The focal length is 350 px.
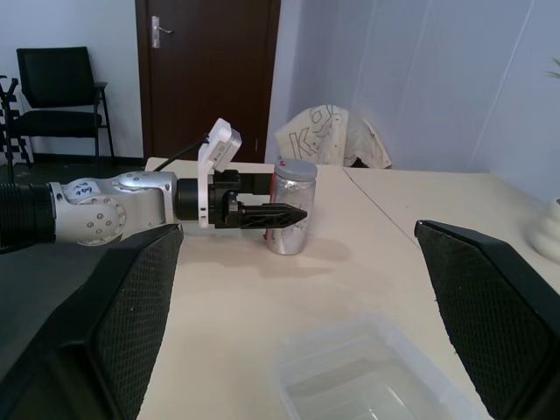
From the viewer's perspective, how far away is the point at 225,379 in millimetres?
262

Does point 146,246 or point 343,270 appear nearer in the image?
point 146,246

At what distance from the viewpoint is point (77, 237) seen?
32.0 cm

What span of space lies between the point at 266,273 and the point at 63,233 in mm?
205

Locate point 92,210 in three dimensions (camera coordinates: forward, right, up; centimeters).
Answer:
(31.8, -16.9, -0.2)

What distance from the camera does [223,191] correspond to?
14.22 inches

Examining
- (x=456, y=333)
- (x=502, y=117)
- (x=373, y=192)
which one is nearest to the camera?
(x=456, y=333)

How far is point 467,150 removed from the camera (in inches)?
35.61

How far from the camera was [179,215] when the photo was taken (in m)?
0.368

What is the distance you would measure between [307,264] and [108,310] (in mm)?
365

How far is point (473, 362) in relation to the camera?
0.075 meters

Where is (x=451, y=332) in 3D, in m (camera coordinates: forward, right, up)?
(0.084, 0.043, -0.030)

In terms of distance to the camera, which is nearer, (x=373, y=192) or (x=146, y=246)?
(x=146, y=246)

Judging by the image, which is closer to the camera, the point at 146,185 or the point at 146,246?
the point at 146,246

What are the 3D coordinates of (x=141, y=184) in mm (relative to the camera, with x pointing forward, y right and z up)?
(351, -136, 25)

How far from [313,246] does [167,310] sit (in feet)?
1.225

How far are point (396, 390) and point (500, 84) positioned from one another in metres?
0.820

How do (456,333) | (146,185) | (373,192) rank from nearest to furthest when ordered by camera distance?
(456,333)
(146,185)
(373,192)

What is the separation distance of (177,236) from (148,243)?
19mm

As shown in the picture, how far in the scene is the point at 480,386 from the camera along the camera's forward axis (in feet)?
0.238

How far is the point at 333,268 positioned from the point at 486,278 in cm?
34.9

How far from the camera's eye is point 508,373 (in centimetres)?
6.4

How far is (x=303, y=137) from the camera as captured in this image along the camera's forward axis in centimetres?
156.2
